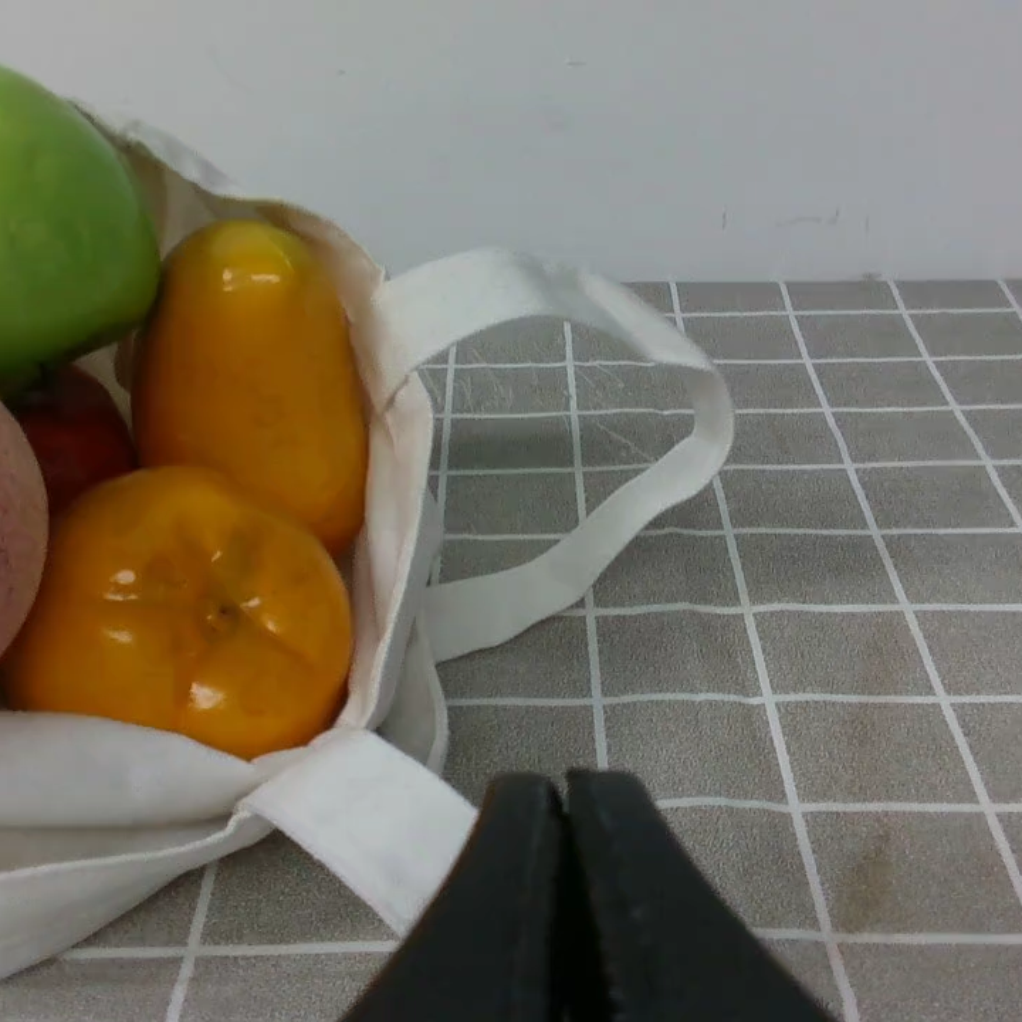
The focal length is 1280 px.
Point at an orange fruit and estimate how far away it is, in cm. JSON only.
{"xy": [183, 609], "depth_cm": 28.1}
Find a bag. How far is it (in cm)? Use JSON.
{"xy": [12, 838], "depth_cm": 26.7}
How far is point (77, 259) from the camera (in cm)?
28.7
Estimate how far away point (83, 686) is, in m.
0.27
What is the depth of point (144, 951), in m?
0.30
